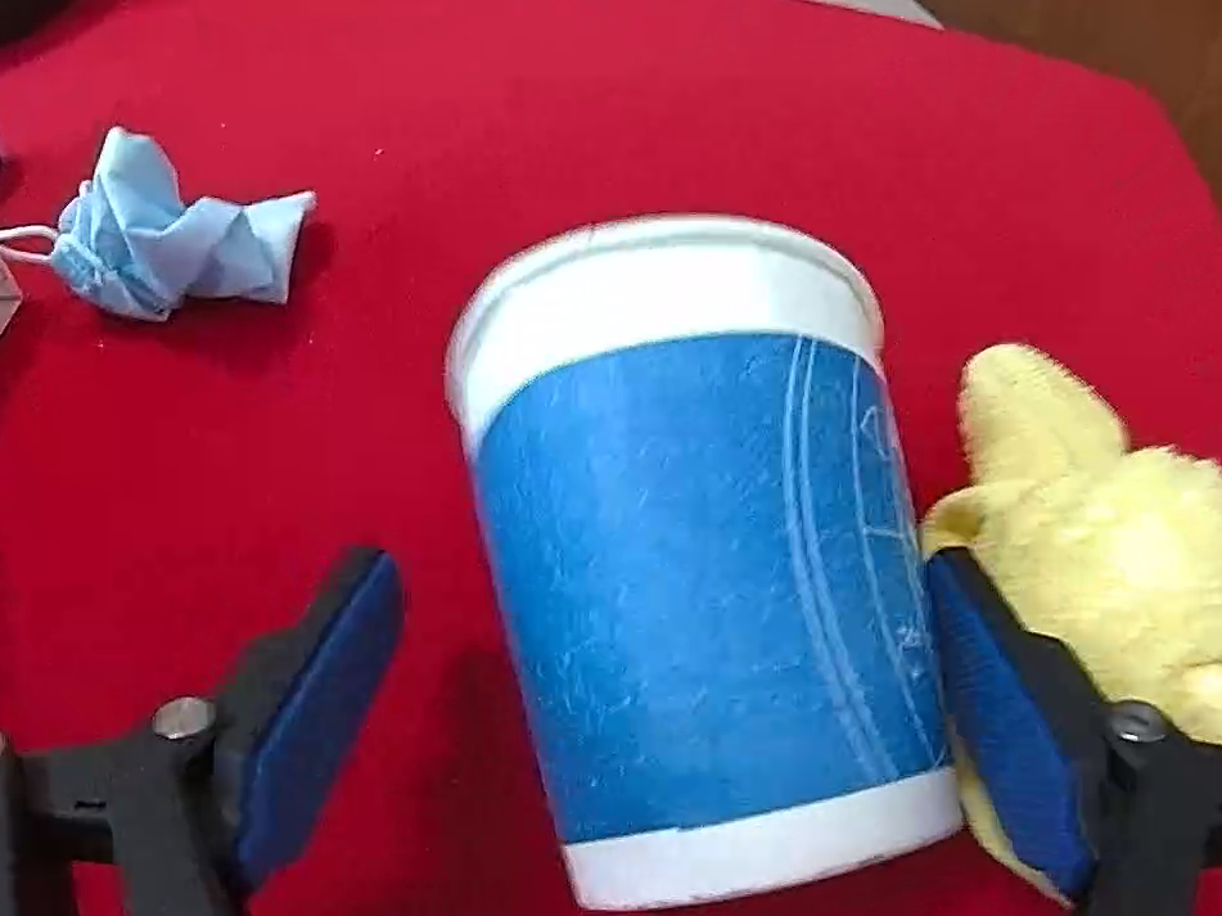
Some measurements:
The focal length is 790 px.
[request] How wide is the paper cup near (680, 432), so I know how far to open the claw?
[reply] approximately 5.4 centimeters
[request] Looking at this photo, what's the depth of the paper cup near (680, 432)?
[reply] approximately 9.0 centimeters
